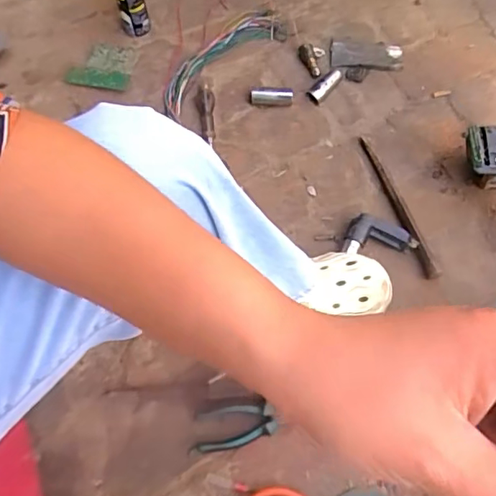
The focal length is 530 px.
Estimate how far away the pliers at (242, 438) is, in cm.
70.6
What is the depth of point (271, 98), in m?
0.96
